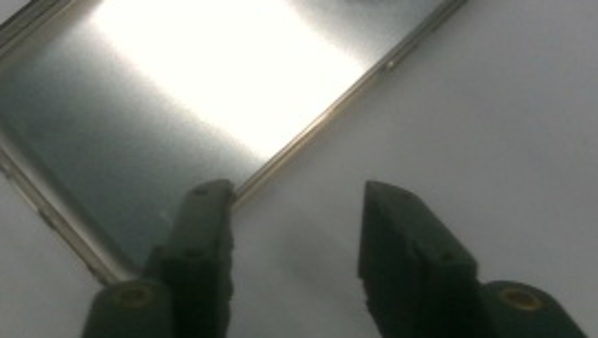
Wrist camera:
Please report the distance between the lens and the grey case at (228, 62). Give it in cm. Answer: Roughly 14.0 cm from the viewpoint.
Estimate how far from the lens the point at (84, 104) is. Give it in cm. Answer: Close to 13.4 cm.
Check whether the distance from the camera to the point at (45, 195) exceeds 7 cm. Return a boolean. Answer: true
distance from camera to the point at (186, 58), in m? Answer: I'd say 0.139 m.
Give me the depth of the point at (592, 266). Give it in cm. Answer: That's 14.3 cm.
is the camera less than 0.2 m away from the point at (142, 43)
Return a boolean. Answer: true
